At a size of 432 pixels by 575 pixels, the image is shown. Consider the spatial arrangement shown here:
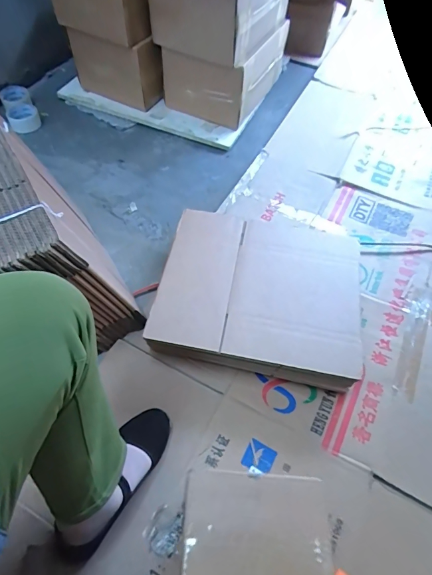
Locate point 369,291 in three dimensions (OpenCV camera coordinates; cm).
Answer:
(35.0, 1.0, 86.4)

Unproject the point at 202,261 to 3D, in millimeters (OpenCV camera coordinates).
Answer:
(-28, -54, 773)

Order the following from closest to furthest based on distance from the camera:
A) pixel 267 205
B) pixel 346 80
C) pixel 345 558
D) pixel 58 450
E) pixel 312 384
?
1. pixel 58 450
2. pixel 345 558
3. pixel 312 384
4. pixel 267 205
5. pixel 346 80

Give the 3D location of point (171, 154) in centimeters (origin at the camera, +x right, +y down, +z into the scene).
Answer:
(-12.8, -38.6, 109.6)

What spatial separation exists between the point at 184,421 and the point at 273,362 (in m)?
0.193

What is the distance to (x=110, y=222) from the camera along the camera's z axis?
956 mm

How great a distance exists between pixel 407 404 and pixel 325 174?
0.653 metres

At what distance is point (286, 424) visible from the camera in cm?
69.7

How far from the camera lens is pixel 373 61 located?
58.67 inches

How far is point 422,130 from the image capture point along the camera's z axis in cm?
121.2

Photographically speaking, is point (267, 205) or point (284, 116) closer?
point (267, 205)

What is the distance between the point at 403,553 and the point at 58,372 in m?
0.601

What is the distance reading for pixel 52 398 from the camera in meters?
0.352

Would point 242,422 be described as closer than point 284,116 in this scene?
Yes

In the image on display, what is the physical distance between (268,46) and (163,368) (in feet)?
3.286

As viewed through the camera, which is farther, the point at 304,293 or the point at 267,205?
the point at 267,205

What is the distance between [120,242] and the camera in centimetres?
91.9

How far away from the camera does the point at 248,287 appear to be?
748 millimetres

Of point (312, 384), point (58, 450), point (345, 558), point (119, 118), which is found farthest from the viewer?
point (119, 118)

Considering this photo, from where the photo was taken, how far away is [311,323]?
0.713 m

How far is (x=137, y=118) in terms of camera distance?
3.894 feet

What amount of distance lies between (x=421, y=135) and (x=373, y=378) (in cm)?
86.9

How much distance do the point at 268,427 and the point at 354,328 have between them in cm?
24.3
